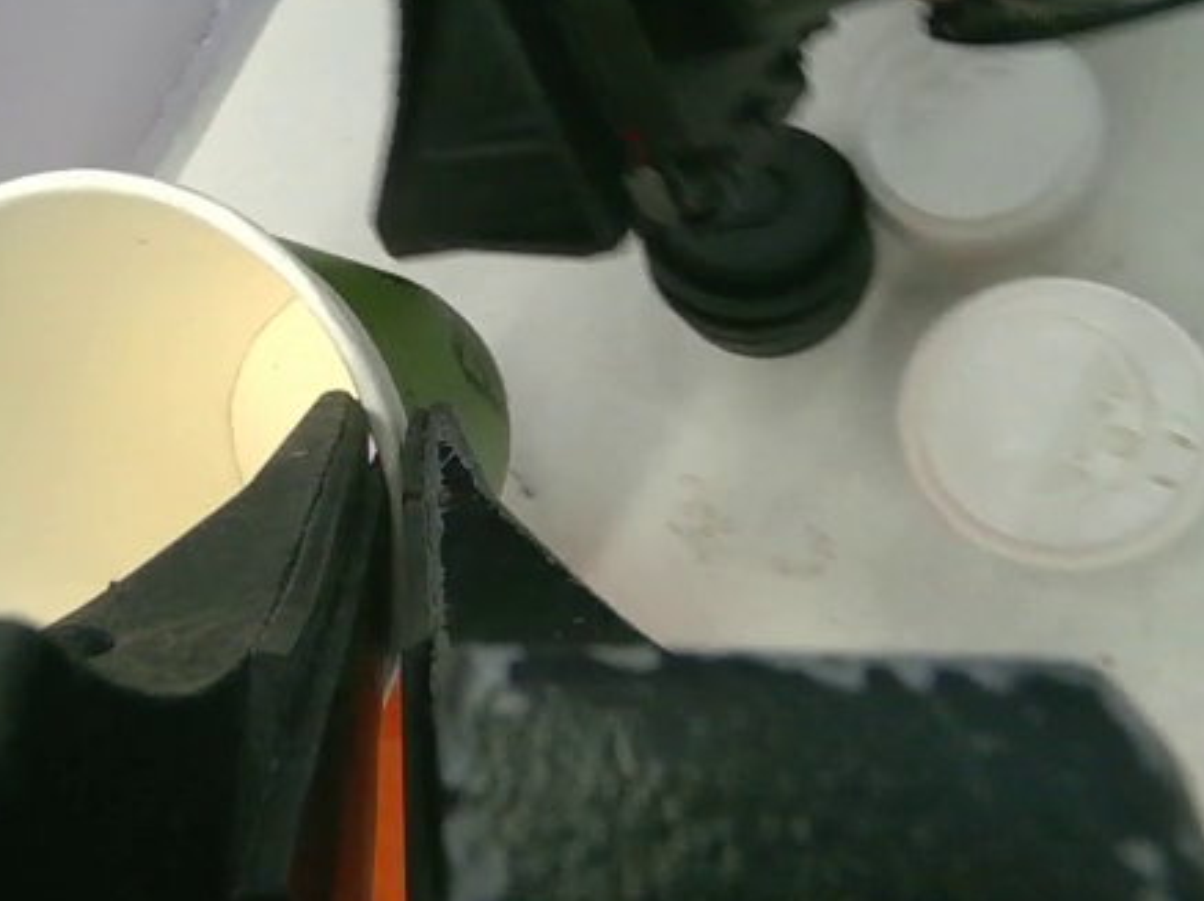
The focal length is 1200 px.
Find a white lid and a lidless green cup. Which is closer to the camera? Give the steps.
White lid: pixel (1062, 417), depth ≈ 35.3 cm
Lidless green cup: pixel (95, 340), depth ≈ 19.0 cm
Comparison: 19.0 < 35.3
Answer: lidless green cup
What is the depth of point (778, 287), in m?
0.452
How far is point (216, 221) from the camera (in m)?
0.143
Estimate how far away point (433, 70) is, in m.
0.240
